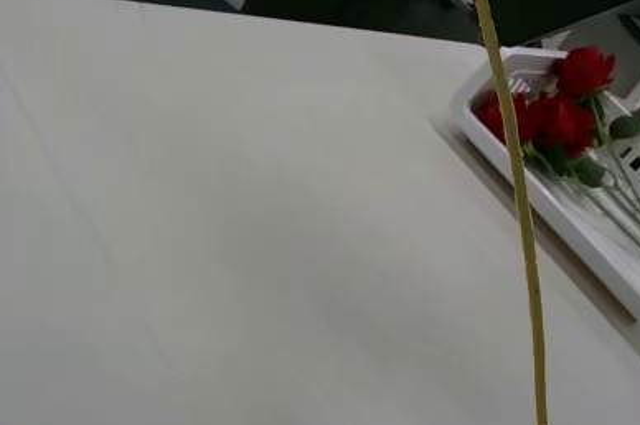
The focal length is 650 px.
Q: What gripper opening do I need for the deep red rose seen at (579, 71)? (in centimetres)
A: 8.1 cm
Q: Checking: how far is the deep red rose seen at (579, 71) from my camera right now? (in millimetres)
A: Somewhere near 861 mm.
